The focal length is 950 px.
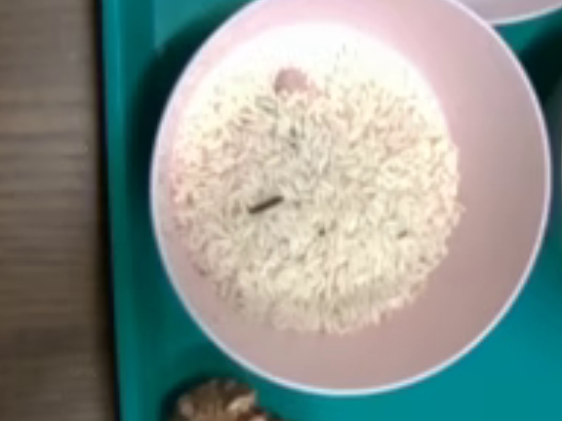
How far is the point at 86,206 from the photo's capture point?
11.70 inches

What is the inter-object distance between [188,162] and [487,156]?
9.4 cm

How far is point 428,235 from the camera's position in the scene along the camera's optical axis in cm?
30.7

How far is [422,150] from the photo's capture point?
305 mm

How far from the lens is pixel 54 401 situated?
0.30 metres

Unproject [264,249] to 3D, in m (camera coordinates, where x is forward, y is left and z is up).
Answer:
(0.292, 0.004, -0.011)

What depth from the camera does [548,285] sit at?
34.2 cm

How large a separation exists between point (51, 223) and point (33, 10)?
0.07m

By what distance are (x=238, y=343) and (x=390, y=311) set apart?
5.7 centimetres

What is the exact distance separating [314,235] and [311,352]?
0.114 ft

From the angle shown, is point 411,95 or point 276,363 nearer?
point 276,363

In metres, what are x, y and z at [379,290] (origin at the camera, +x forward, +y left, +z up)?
(0.302, -0.031, -0.025)

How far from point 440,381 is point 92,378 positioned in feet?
0.38

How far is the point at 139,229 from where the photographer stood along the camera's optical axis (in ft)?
0.96

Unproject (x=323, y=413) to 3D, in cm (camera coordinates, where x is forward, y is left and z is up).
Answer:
(32.3, -1.5, -6.7)

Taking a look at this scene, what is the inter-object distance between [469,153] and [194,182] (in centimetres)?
8.9

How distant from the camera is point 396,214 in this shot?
30.1cm

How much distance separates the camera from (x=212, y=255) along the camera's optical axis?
290mm

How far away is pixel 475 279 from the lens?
29.5 cm
